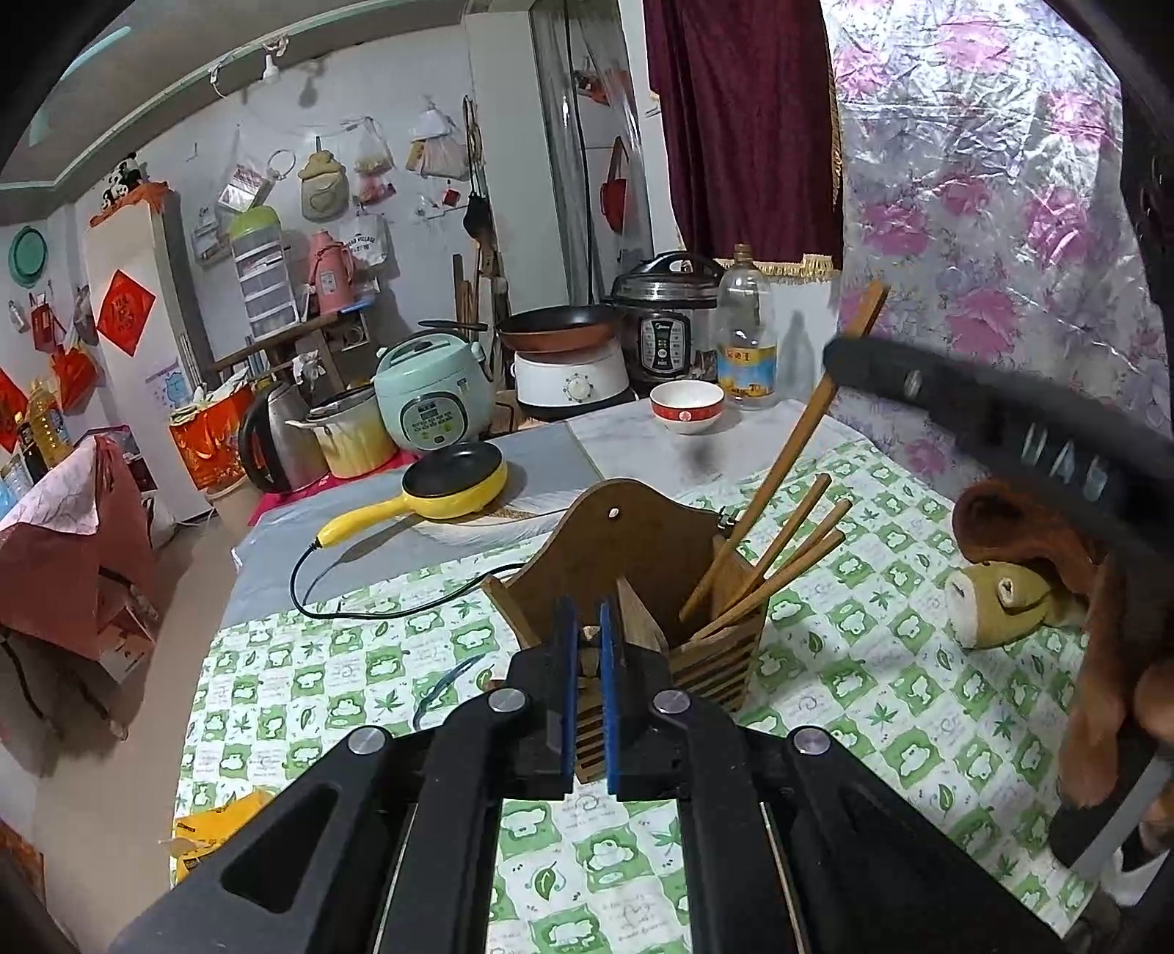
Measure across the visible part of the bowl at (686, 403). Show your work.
Actual size ≈ 12.0 cm
Edges: (650, 407), (726, 407)
Size in pixels = 726 − 650 = 76 px
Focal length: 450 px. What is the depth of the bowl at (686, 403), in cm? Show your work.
Depth = focal length × actual size ÷ size in pixels = 450 × 12.0 ÷ 76 = 71.1 cm
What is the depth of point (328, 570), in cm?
52.0
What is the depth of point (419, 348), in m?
0.758
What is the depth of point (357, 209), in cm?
162.8
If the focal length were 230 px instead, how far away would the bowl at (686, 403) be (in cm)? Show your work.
Depth = focal length × actual size ÷ size in pixels = 230 × 12.0 ÷ 76 = 36.3 cm
